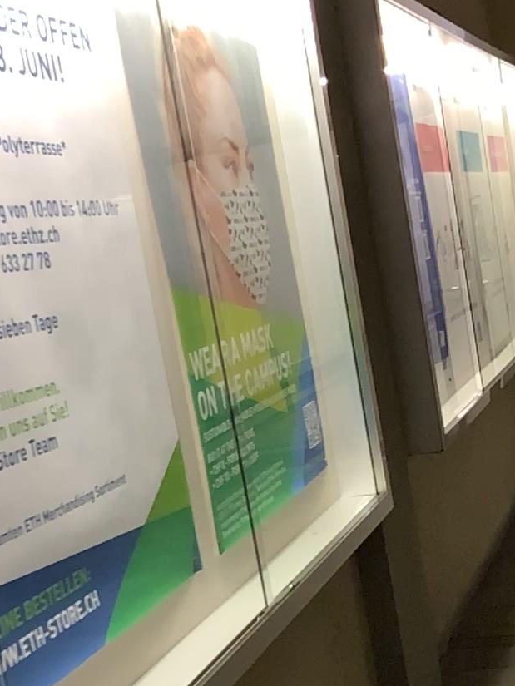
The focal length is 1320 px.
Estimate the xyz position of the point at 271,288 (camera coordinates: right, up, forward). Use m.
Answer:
(0.03, 0.13, 3.20)

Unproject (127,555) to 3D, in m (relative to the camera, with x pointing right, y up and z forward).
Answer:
(-0.22, -0.36, 2.22)

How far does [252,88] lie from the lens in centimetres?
322

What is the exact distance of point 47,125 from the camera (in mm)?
2175

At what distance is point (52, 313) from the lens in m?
2.10

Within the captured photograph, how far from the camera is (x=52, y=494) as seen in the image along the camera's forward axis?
202 cm

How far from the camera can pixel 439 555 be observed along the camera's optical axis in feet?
13.7

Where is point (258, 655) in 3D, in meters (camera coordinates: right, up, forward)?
(0.00, -0.68, 2.83)

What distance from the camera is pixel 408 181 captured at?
13.9 feet

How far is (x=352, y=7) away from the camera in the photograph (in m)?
4.35

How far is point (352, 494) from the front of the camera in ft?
11.0

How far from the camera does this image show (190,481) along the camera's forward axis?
2508 mm
